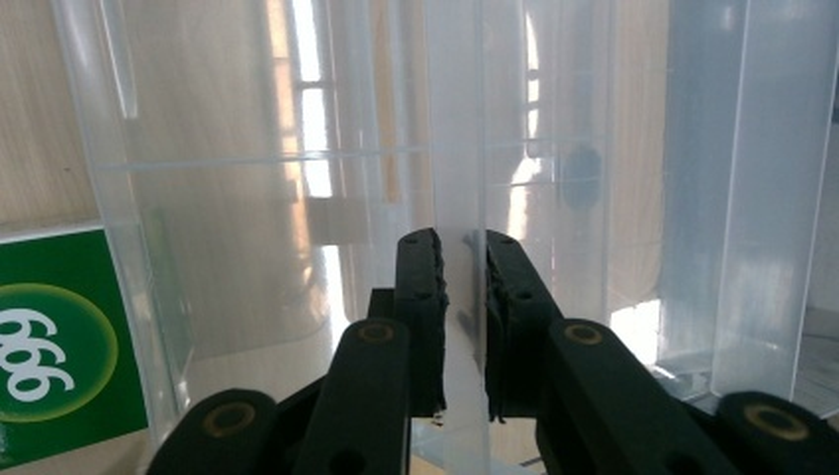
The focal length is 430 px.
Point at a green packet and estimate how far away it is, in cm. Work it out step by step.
Position in the image: (72, 392)
Edge pixels: (41, 239), (74, 448)
Size in the image = √((74 - 41)² + (448 - 239)²) = 212 px
Real size ≈ 8.3 cm
Distance from the camera = focal length · real size / size in the image = 430 · 8.3 / 212 = 16.8 cm
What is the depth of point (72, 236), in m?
0.156
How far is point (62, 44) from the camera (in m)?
0.209
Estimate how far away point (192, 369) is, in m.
0.233
